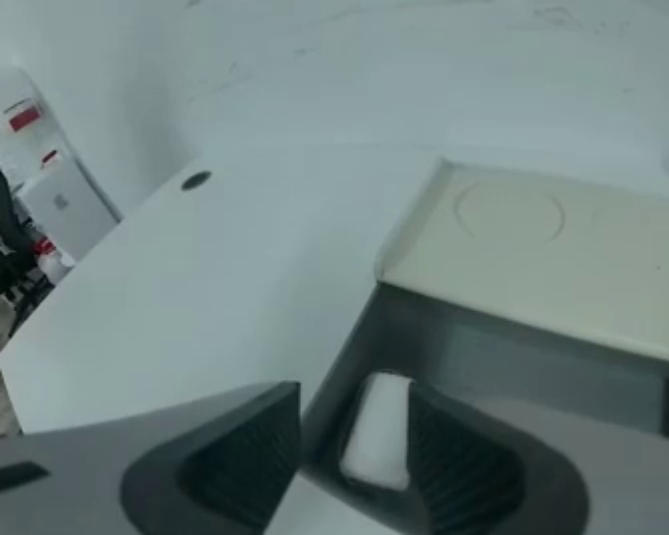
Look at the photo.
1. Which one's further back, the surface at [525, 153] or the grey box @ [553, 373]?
surface at [525, 153]
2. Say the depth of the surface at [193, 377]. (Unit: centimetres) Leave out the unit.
24.2
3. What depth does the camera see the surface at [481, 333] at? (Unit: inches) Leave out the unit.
8.1
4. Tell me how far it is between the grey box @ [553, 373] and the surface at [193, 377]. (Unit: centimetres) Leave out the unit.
27.3
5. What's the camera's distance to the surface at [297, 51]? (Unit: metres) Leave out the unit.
0.389
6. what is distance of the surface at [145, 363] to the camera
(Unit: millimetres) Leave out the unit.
267
